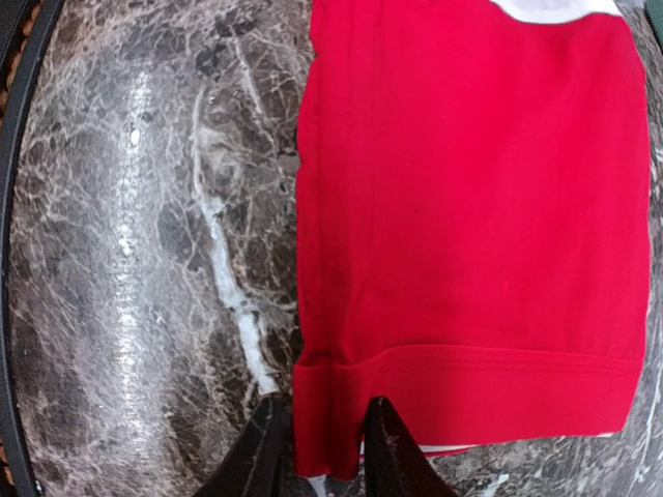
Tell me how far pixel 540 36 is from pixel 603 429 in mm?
184

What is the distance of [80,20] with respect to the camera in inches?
3.44

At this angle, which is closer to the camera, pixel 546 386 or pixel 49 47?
pixel 49 47

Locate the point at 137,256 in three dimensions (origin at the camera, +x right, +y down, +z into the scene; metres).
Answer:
(-0.051, 0.002, 0.089)

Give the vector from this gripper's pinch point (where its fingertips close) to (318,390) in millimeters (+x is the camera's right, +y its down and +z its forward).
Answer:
(-1, -12, 0)

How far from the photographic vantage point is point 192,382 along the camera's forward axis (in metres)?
0.090

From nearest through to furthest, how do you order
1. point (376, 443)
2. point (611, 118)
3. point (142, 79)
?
point (376, 443)
point (142, 79)
point (611, 118)

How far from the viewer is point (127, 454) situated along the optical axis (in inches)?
3.27

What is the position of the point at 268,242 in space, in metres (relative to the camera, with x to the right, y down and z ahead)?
(-0.015, -0.002, 0.099)

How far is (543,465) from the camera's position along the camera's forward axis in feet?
0.394

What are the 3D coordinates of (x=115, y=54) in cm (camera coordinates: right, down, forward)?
(-6.7, -6.4, 9.1)

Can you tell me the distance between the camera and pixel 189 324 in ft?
0.301

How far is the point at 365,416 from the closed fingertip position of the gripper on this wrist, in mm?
16

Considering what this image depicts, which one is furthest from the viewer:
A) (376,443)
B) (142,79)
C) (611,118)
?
(611,118)

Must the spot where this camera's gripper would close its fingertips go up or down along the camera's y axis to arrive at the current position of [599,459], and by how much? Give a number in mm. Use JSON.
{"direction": "down", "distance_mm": 66}

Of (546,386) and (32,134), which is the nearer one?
(32,134)

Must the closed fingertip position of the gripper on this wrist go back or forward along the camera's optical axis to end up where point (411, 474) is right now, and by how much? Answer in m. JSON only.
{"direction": "back", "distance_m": 0.039}

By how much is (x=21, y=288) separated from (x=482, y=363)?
0.148 m

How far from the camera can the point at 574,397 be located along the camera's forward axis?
0.111 meters

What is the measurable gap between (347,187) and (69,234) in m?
0.083

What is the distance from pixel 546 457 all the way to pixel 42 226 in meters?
0.215

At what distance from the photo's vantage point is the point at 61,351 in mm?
81

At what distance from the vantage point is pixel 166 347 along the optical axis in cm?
8.9

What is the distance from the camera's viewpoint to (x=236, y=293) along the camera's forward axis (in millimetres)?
96

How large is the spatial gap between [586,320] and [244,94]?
15.2 centimetres

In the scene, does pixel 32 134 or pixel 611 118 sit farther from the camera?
pixel 611 118
